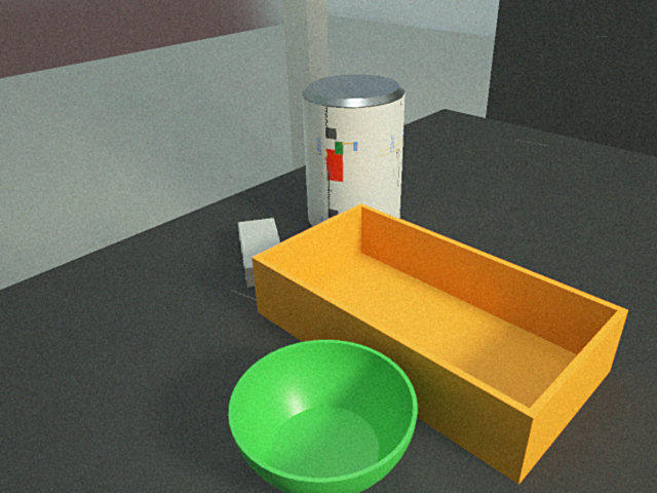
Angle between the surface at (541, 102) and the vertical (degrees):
0
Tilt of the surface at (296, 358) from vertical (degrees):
14
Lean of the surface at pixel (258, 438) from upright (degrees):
35
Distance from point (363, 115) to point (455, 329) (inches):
6.0
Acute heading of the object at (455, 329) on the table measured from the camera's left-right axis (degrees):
45
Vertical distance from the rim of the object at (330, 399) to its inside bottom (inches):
1.2
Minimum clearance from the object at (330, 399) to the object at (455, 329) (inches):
0.3
